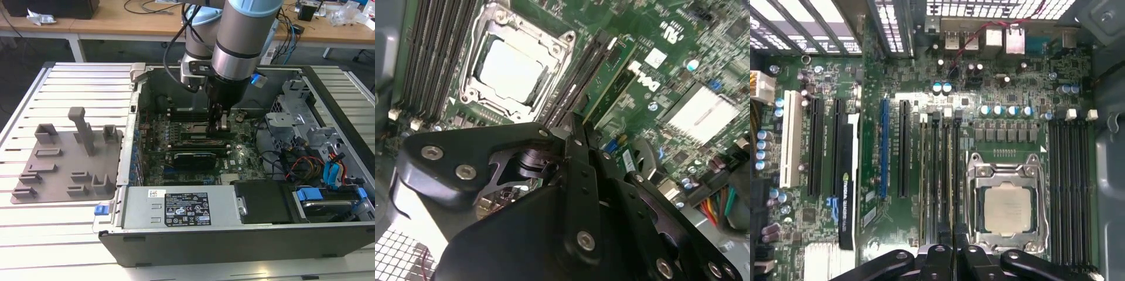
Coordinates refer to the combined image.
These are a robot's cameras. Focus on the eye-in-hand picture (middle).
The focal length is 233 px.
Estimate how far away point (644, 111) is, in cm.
20.8
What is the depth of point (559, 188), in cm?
9.1
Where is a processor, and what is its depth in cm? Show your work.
Location: (511, 70)
Edges: (485, 59), (533, 87)
Span in pixels = sqrt((533 - 485)^2 + (87 - 59)^2) = 56 px
Actual span: about 4.5 cm
Distance = focal length * actual span / span in pixels = 233 * 4.5 / 56 = 18.7 cm
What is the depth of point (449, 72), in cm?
19.5
